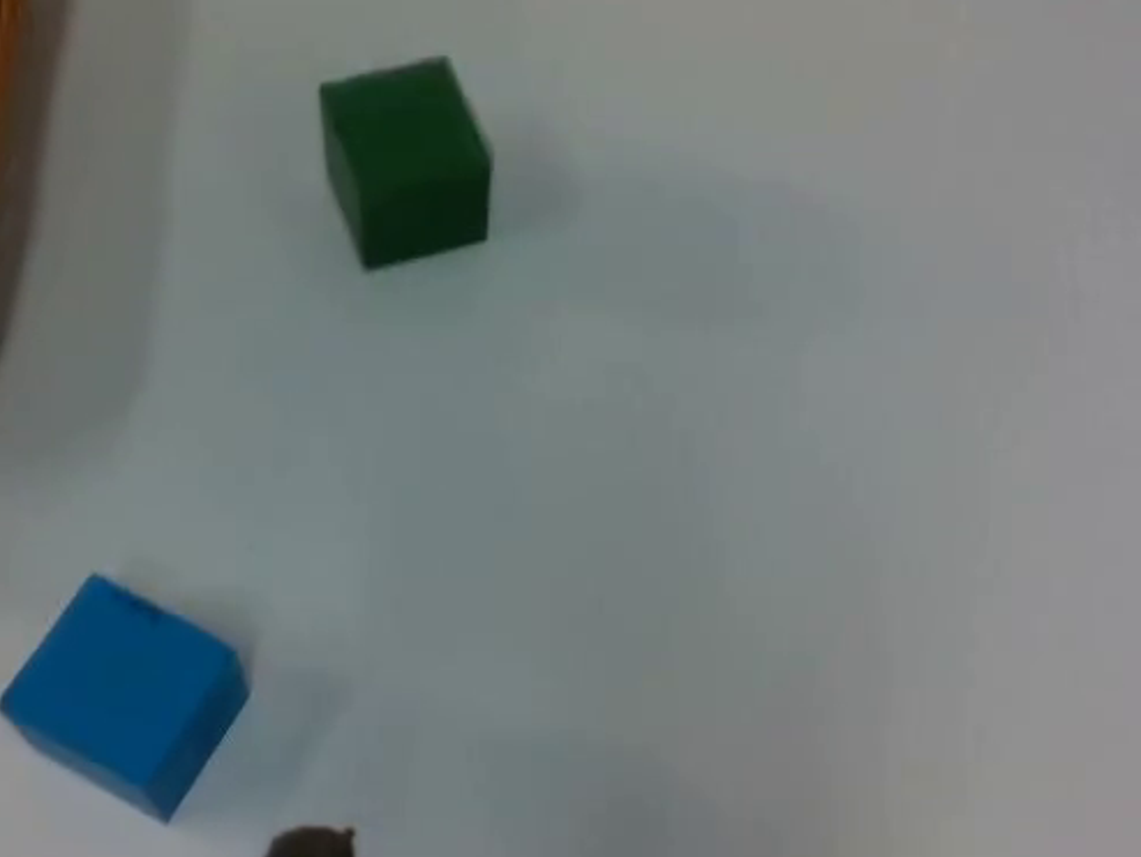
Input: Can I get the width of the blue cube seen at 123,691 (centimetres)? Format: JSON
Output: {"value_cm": 6.1}
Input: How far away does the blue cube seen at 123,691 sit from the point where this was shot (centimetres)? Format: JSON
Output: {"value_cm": 40.2}
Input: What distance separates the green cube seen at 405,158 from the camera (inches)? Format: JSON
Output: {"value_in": 18.9}
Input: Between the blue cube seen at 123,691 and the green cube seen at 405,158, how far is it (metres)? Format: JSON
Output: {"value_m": 0.206}
